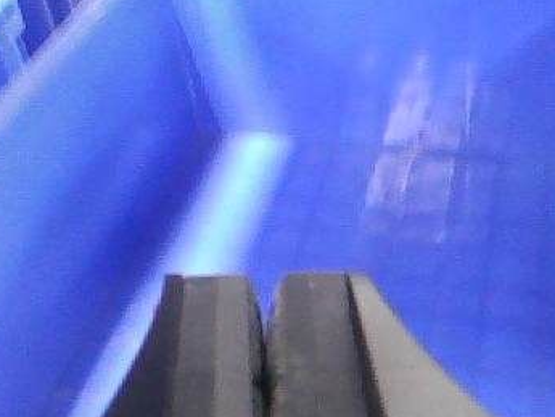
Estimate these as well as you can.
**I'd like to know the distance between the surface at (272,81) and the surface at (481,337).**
The vector from the surface at (272,81) to the surface at (481,337) has a length of 9.8 in.

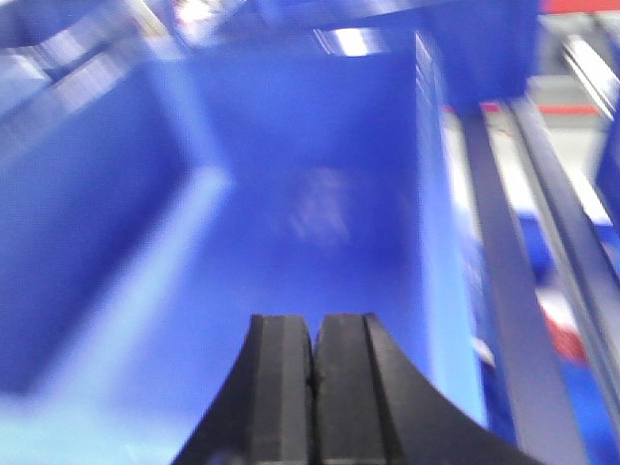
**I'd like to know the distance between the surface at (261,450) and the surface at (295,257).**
The vector from the surface at (261,450) to the surface at (295,257) has a length of 17.2 in.

